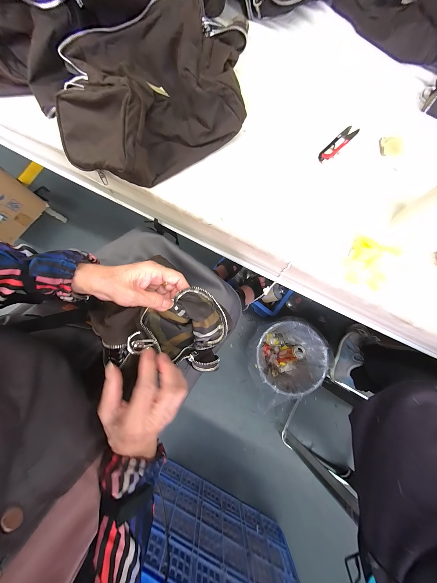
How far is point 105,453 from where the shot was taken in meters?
0.219

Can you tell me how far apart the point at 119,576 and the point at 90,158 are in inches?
19.85

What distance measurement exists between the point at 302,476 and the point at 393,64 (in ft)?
4.007

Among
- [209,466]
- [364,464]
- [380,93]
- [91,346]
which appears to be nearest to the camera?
[91,346]

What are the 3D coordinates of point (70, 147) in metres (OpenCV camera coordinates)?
(-0.220, -0.214, 0.281)

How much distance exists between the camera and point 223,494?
28.27 inches

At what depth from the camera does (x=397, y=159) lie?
332mm

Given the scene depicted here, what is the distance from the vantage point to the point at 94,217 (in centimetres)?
116.4

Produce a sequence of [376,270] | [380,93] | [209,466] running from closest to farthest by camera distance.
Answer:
[376,270] < [380,93] < [209,466]

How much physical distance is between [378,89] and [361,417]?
72.3cm

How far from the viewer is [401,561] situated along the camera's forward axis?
0.307m

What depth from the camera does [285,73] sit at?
0.383 meters

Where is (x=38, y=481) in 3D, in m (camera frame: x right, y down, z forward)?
(-0.145, 0.153, 0.152)

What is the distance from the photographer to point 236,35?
261 millimetres

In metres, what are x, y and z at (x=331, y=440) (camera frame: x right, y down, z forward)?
(0.473, 0.622, 0.790)

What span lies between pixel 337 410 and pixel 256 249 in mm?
912

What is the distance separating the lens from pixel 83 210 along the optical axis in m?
1.127

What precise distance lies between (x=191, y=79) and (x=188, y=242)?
21.25 inches

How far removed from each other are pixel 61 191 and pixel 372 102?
135.7 cm

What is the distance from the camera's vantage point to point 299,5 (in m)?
0.406

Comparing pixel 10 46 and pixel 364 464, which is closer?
pixel 10 46

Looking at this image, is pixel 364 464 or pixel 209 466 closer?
pixel 364 464

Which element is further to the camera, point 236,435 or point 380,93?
point 236,435
